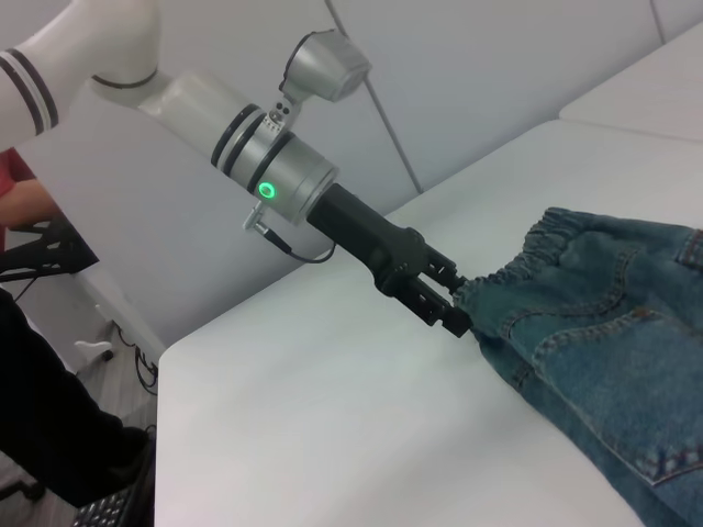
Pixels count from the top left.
camera range to the point at (x=190, y=373):
743 mm
the point at (x=175, y=179) depth estimate:
776 mm
farther from lens, the point at (x=669, y=42) or the point at (x=45, y=243):
The point at (x=45, y=243)
the point at (x=261, y=368) camera distance:
670 mm
the point at (x=252, y=446) z distance from camera:
559 mm
the point at (x=97, y=352) observed depth:
3231 mm
